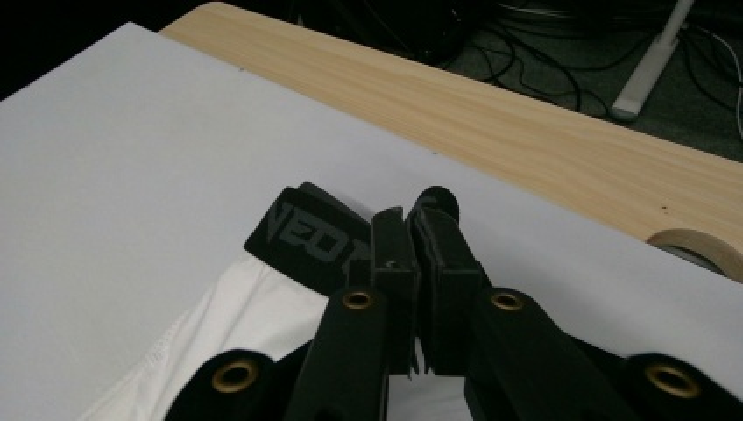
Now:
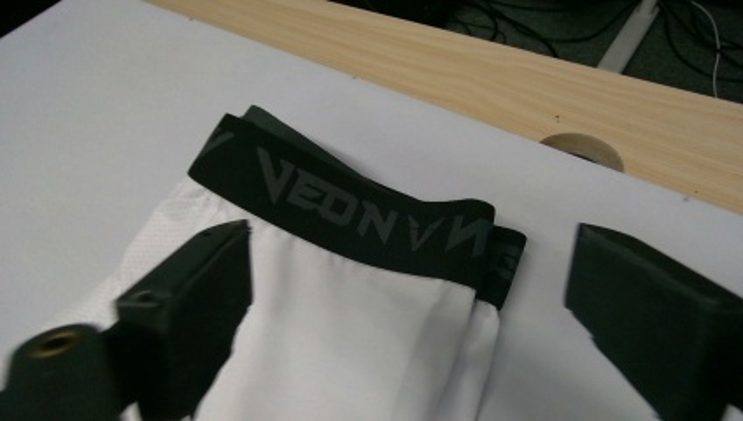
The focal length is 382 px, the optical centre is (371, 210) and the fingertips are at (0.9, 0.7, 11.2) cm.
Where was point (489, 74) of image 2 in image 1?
[576, 149]
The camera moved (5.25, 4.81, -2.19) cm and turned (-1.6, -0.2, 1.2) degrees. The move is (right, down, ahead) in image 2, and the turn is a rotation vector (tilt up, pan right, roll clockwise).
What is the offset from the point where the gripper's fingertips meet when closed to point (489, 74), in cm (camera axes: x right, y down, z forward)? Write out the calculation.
Match in image 1: (576, 149)
Lens distortion: small
Corrected for the turn = (576, 149) rotated by (1.6, 0.2, -1.2) degrees = (577, 134)
Parallax in x = 577 - 489 = 88 px
Pixels from centre = 577 - 371 = 206 px
Depth = (focal length × move right - pixels from centre × move ahead) / parallax = (382 × 5.25 - 206 × (-2.19)) / 88 = (2005.5 - (-451.14)) / 88 = 2456.64 / 88 = 27.9 cm
Right of the camera ≈ 8.8 cm
Down from the camera ≈ -10.0 cm
From the fingertips = (right, down, depth) - fingertips = (8.8, -10.0, 27.9) - (0.9, 0.7, 11.2) = (7.9, -10.7, 16.7) cm
Would closing now pinch that exact spot? no
